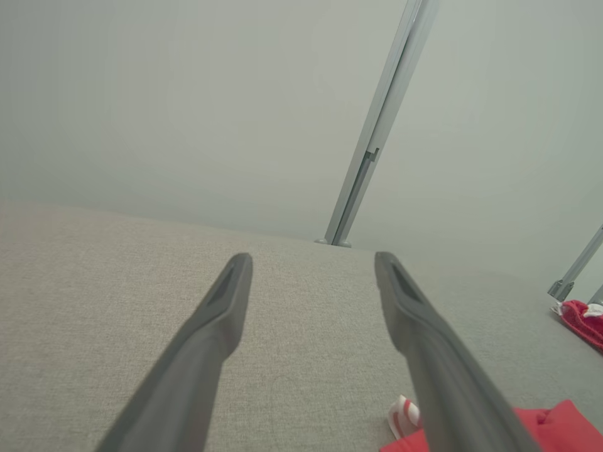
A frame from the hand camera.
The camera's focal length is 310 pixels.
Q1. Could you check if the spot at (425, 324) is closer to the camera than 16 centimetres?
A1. Yes

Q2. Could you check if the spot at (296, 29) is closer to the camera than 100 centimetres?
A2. Yes

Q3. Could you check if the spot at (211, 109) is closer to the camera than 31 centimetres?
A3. No

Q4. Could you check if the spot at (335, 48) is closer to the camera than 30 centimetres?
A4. No

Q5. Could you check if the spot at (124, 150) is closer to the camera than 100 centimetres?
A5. Yes

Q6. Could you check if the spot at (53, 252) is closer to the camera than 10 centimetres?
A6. No

